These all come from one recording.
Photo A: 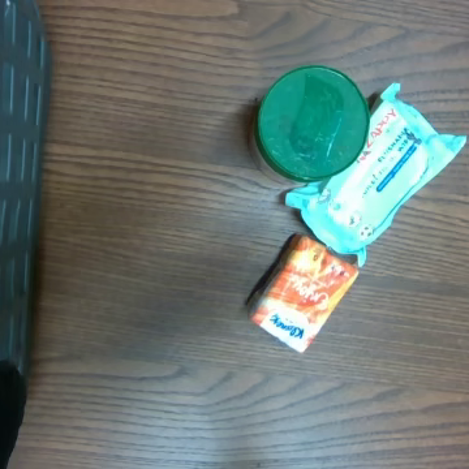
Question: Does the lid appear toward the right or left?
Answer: Right

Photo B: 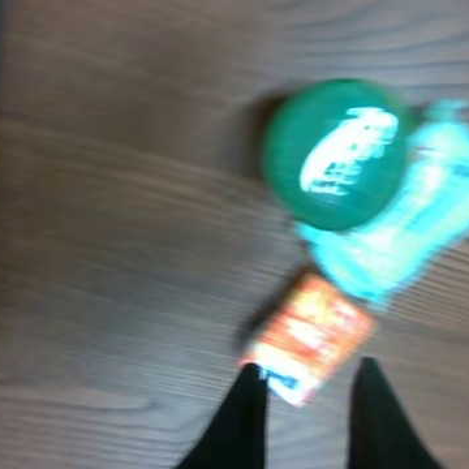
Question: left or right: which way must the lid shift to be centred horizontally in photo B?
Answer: Left

